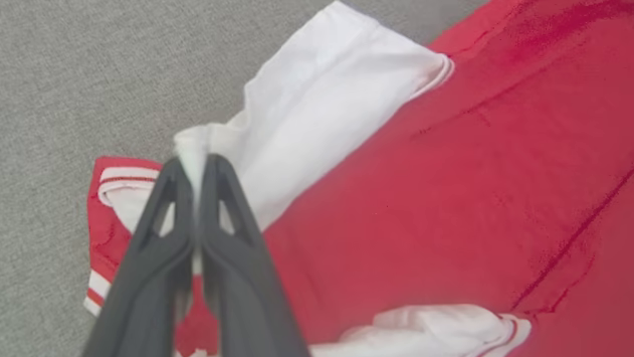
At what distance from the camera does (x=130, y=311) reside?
0.07m

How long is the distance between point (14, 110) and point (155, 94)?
0.08m

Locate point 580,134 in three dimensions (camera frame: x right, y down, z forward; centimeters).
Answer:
(15.4, -2.8, 32.6)

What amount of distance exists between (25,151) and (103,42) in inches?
3.17

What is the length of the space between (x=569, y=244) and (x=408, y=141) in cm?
9.8

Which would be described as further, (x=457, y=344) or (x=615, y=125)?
(x=615, y=125)

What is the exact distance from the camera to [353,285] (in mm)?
253

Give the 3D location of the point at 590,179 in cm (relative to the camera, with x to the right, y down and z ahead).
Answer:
(15.3, -0.1, 31.5)

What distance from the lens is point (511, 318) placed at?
0.836ft

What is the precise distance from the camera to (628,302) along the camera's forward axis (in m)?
0.29

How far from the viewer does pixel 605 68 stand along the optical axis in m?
0.35

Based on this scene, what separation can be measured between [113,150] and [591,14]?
0.32 metres

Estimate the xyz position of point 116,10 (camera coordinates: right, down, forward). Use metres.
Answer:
(-0.123, -0.104, 0.281)

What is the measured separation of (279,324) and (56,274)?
0.19 metres

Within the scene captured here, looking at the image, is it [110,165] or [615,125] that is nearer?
[110,165]

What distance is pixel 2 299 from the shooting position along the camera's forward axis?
0.21 meters

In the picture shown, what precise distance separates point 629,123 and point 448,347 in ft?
0.66

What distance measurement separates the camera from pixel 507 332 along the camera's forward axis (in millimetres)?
248

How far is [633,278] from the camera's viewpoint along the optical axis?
29.6 cm

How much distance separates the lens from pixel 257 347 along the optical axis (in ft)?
0.22
